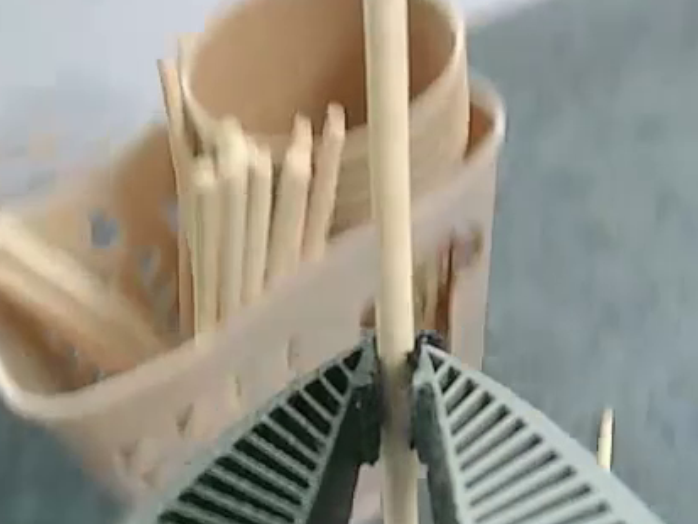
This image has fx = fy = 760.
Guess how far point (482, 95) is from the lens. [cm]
21.7 cm.
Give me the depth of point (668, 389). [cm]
33.0 cm.
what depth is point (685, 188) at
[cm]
40.6 cm.
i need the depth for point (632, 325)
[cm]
35.4 cm.
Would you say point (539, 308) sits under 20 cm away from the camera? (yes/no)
No.
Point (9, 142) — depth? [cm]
44.4 cm.
